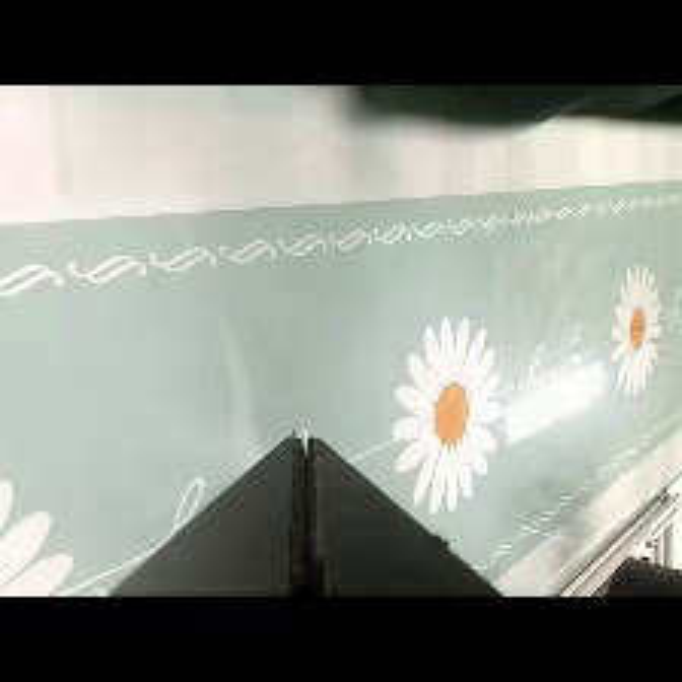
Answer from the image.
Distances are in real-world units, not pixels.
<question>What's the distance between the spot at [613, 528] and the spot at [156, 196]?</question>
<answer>About 51.9 cm</answer>
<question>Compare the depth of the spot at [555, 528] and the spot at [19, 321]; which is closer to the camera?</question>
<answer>The spot at [19, 321]</answer>
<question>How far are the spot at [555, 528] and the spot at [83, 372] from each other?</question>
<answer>About 40.9 cm</answer>
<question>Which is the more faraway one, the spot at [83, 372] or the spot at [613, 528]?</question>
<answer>The spot at [613, 528]</answer>
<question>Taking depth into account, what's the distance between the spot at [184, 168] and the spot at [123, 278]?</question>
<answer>About 5.2 cm</answer>
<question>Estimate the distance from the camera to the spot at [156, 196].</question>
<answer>About 28.2 cm</answer>
